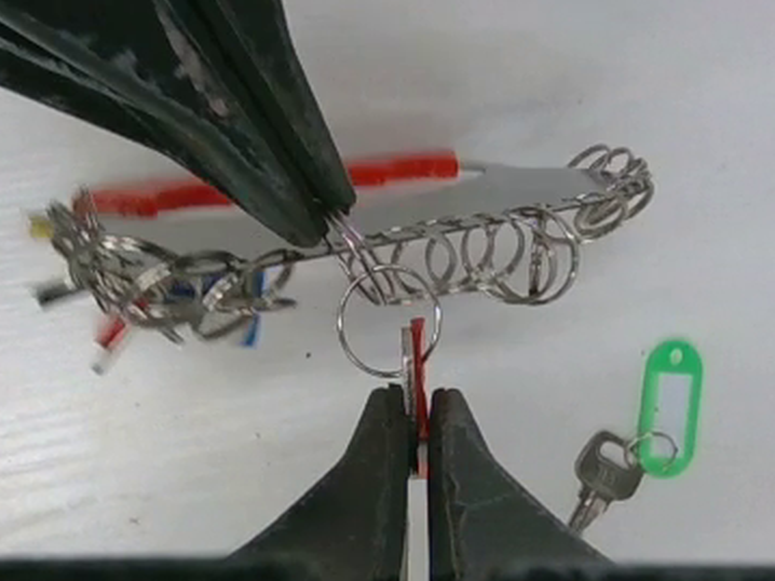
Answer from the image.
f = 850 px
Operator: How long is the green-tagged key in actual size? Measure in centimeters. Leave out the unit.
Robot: 4.9
